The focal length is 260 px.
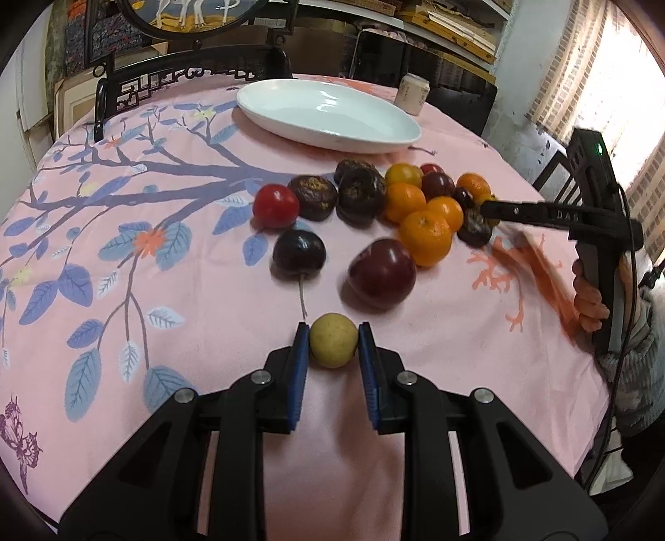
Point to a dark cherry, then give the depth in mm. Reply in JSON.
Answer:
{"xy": [299, 252], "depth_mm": 141}

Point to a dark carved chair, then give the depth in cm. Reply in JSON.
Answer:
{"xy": [187, 75], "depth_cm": 30.8}

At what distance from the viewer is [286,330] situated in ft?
0.43

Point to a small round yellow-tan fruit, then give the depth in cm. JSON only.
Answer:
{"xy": [333, 346], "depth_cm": 10.7}

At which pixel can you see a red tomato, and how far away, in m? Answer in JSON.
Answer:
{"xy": [275, 205], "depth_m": 0.160}

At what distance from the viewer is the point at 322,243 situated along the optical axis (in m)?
0.15

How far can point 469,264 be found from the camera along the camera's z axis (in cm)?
20.1

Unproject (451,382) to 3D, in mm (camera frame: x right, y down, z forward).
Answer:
(71, 70, 129)

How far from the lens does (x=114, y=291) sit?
0.379 feet

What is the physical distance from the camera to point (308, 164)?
0.777 ft

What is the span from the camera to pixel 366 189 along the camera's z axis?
18.1cm

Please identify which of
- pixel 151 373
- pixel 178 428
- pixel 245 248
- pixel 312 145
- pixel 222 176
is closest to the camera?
pixel 178 428

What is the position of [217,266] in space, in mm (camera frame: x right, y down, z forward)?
(-70, 1, 145)

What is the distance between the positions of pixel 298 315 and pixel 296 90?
0.38m

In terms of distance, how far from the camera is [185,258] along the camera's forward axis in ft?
0.47

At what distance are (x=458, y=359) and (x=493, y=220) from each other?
0.517 feet

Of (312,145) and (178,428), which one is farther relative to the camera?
(312,145)

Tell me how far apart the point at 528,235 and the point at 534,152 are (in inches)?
55.69

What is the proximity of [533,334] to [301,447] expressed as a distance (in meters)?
0.20

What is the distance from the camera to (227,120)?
267mm

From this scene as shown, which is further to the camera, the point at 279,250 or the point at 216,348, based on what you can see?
the point at 279,250

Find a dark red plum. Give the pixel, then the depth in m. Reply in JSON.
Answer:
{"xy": [382, 273], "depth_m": 0.132}
